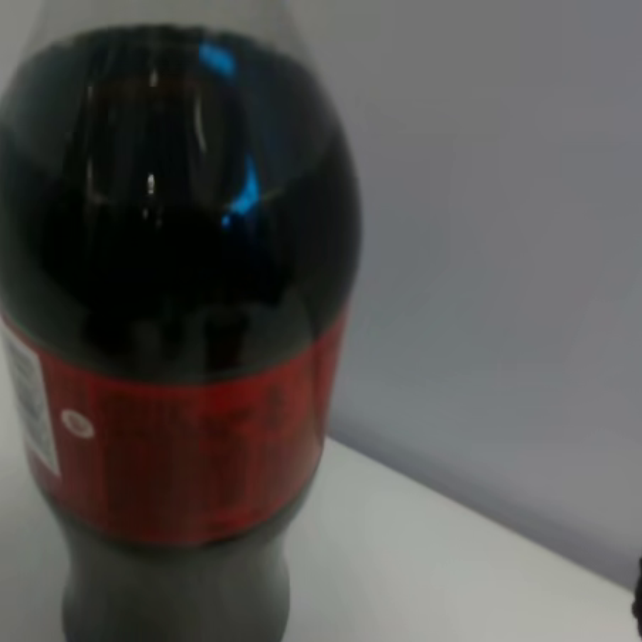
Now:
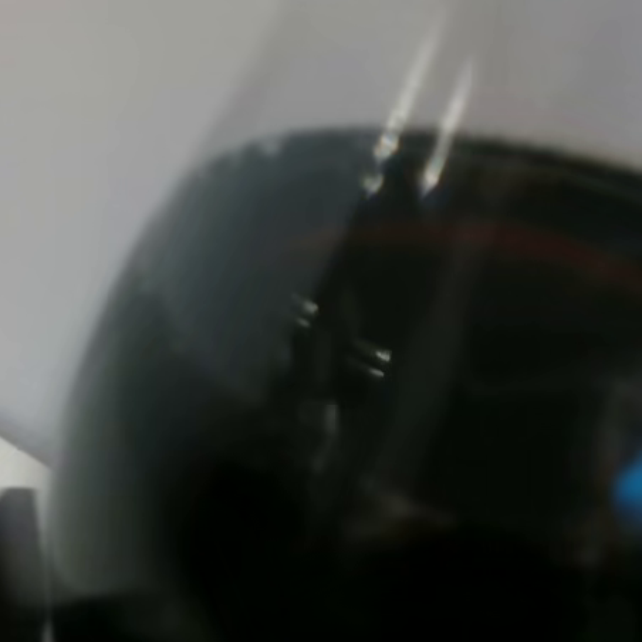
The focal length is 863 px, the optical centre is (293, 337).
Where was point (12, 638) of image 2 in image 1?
on the gripper
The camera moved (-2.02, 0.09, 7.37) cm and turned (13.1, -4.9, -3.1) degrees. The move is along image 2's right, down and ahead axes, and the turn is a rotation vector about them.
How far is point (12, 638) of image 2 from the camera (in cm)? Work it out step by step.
Same point in image 1: it moves with the camera, so can't triangulate
Estimated depth ≈ 10.4 cm
